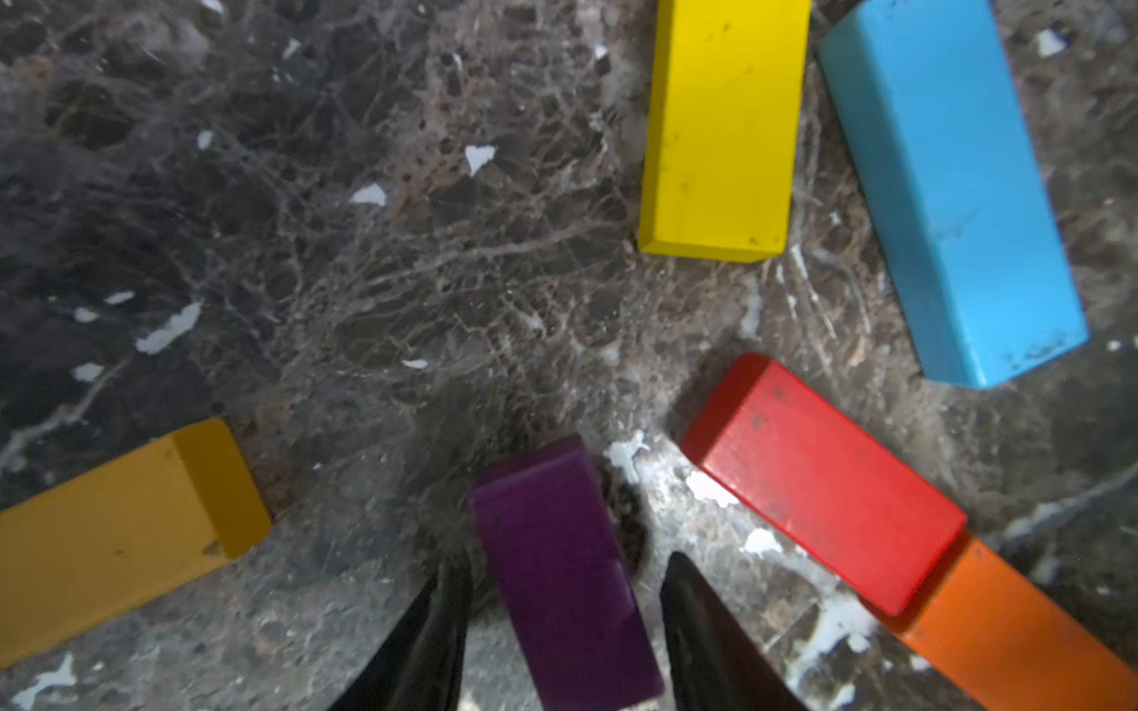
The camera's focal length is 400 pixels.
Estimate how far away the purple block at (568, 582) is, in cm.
9.1
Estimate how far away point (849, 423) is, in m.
0.091
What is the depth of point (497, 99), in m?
0.098
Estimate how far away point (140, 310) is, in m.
0.098
